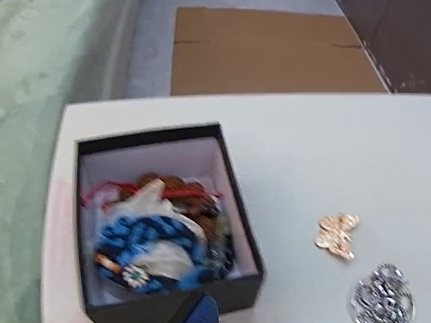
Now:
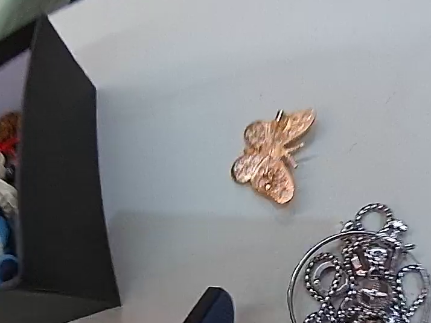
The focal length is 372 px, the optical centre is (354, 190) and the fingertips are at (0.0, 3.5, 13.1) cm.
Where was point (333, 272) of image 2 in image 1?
[370, 293]
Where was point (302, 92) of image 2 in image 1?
[337, 198]
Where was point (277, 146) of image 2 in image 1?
[340, 231]
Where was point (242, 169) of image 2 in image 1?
[320, 240]
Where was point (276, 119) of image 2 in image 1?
[338, 217]
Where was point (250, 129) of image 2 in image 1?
[322, 220]
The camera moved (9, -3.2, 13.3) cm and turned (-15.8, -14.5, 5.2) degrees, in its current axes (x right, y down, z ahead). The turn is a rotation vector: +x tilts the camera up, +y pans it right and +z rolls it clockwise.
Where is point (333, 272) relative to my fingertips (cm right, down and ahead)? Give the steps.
Match in image 1: (370, 293)
Lens distortion: small
With the camera's turn undone = (370, 293) rotated by (15.8, 14.5, -5.2) degrees = (470, 184)
Parallax in x = 470 − 333 = 137 px
Pixels from centre = 470 − 354 = 116 px
Depth = (focal length × move right − pixels from centre × move ahead) ÷ parallax = (372 × 9 − 116 × 13.3) ÷ 137 = (3348 − 1542.8) ÷ 137 = 1805.2 ÷ 137 = 13.2 cm
Right of the camera = (x − centre x) × depth ÷ focal length = (333 − 354) × 13.2 ÷ 372 = -0.7 cm
Down from the camera = (y − centre y) × depth ÷ focal length = (272 − 190) × 13.2 ÷ 372 = 2.9 cm
Offset = (right, down, depth) − fingertips = (-0.7, 2.9, 13.2) − (0.0, 3.5, 13.1) = (-0.7, -0.6, 0.1) cm
Would closing now pinch that exact spot? yes
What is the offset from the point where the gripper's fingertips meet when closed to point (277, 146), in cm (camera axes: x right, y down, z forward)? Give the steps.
Match in image 1: (340, 231)
Lens distortion: small
With the camera's turn undone = (340, 231) rotated by (15.8, 14.5, -5.2) degrees = (435, 124)
Parallax in x = 435 − 277 = 158 px
Pixels from centre = 435 − 354 = 81 px
Depth = (focal length × move right − pixels from centre × move ahead) ÷ parallax = (372 × 9 − 81 × 13.3) ÷ 158 = (3348 − 1077.3) ÷ 158 = 2270.7 ÷ 158 = 14.4 cm
Right of the camera = (x − centre x) × depth ÷ focal length = (277 − 354) × 14.4 ÷ 372 = -3.0 cm
Down from the camera = (y − centre y) × depth ÷ focal length = (146 − 190) × 14.4 ÷ 372 = -1.7 cm
Offset = (right, down, depth) − fingertips = (-3.0, -1.7, 14.4) − (0.0, 3.5, 13.1) = (-3.0, -5.2, 1.3) cm
Would closing now pinch that exact spot? no
